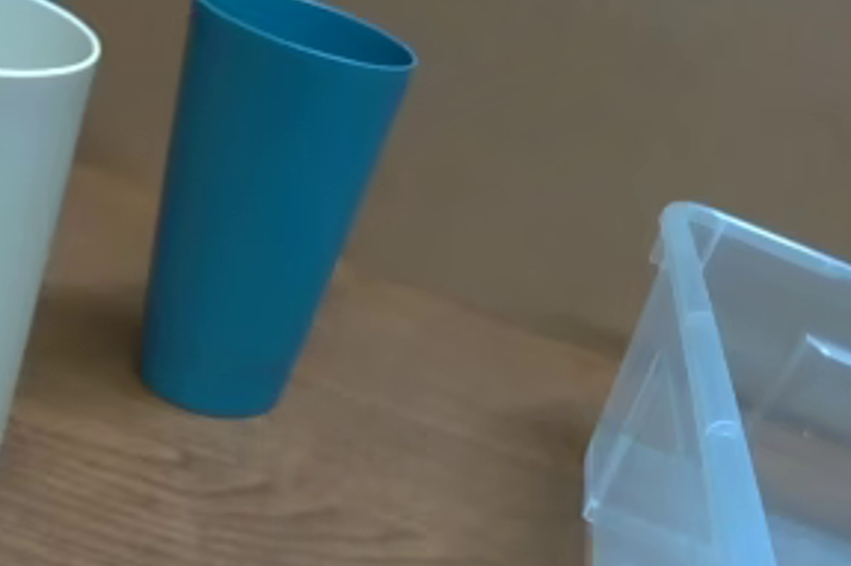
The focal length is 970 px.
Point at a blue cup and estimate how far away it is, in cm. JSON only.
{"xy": [292, 87], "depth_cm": 34.0}
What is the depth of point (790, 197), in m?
0.571
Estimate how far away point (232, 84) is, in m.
0.344
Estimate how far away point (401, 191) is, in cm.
59.2
